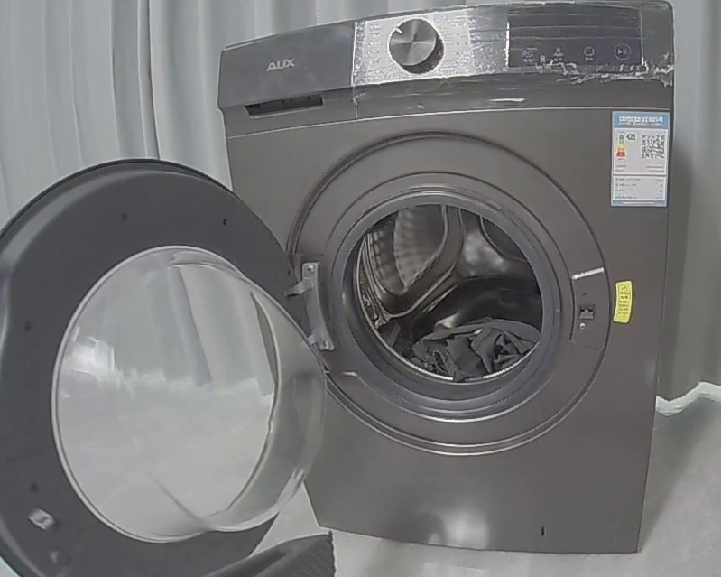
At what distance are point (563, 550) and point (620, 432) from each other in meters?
0.267

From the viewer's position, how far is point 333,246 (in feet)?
2.152

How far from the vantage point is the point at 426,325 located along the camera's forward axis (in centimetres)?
84.7

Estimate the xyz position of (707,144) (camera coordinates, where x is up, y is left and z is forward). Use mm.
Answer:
(336, -731, 810)

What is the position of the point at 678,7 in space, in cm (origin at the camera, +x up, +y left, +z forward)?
(63.0, -62.4, 75.7)

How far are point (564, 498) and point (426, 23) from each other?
684mm

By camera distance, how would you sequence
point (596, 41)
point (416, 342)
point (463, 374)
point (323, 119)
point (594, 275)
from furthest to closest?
point (416, 342)
point (463, 374)
point (323, 119)
point (594, 275)
point (596, 41)

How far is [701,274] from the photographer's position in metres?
0.887

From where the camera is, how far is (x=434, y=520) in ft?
2.445

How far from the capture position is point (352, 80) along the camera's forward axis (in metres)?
0.558

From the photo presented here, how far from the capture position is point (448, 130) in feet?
1.754

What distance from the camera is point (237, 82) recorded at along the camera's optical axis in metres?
0.634

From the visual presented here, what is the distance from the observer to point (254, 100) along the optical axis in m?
0.624

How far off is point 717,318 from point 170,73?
1.588 m

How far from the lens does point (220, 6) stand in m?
1.177

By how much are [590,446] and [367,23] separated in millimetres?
633

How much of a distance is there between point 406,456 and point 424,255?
379 mm

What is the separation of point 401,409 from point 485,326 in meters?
0.193

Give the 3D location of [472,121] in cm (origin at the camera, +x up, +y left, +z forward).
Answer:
(19.4, -12.0, 51.9)

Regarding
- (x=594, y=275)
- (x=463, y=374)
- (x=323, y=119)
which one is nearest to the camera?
(x=594, y=275)

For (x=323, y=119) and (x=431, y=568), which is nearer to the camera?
(x=323, y=119)

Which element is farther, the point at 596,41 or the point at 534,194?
the point at 534,194
